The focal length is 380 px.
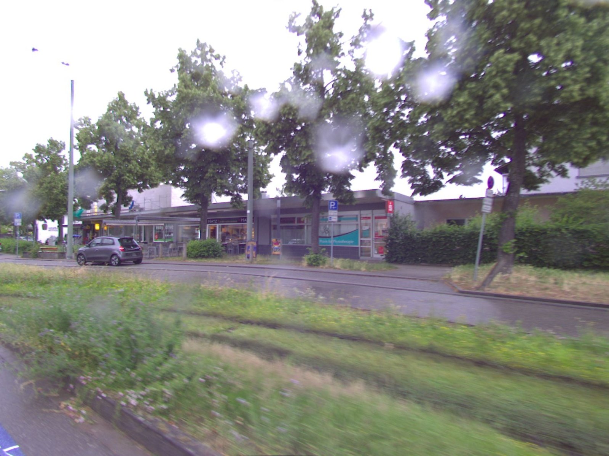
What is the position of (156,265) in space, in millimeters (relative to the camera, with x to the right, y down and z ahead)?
(-7717, 1918, 19317)

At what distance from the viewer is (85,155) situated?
26744 mm

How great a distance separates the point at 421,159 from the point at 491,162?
4.44m

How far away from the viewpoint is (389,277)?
14.0 m

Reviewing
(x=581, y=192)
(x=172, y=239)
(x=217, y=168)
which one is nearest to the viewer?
(x=581, y=192)

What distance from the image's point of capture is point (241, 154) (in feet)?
73.7

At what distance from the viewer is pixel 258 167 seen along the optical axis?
21908 mm

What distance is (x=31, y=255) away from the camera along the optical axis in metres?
25.0

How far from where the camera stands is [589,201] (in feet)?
63.7

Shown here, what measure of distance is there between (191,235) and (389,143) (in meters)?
25.9

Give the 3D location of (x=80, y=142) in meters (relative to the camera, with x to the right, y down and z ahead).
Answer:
(-17.96, -6.68, 29.37)

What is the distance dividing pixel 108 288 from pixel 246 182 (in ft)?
46.1

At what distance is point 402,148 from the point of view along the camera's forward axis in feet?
56.7

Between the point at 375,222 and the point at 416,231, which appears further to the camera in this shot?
the point at 375,222

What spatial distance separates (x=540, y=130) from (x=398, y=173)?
580 centimetres

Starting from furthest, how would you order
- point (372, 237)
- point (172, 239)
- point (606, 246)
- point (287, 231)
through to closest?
point (172, 239) → point (287, 231) → point (372, 237) → point (606, 246)

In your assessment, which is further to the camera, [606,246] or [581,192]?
[581,192]

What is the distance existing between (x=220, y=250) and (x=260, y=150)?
642cm

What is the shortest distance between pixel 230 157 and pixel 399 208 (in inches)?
394

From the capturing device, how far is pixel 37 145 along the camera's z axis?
3614 cm

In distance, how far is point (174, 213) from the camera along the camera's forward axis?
109 feet

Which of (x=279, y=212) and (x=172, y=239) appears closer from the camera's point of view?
(x=279, y=212)

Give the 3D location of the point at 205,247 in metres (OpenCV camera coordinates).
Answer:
(-6.00, 1.17, 22.68)
